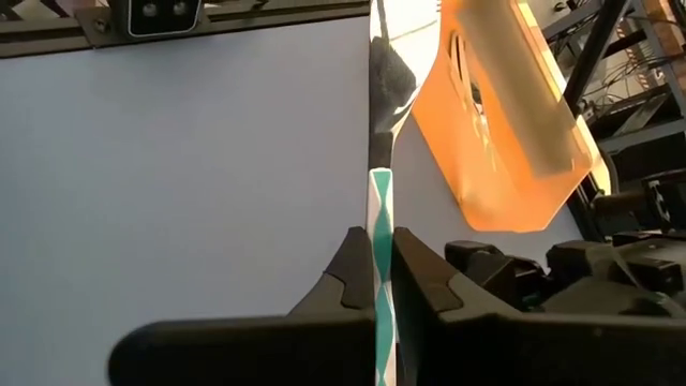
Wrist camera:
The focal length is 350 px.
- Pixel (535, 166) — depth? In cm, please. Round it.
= 43
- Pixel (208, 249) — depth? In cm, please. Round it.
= 22
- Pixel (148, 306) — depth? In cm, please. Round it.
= 19
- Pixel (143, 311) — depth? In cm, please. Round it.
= 19
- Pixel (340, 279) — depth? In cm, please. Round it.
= 7
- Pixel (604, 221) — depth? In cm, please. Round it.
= 47
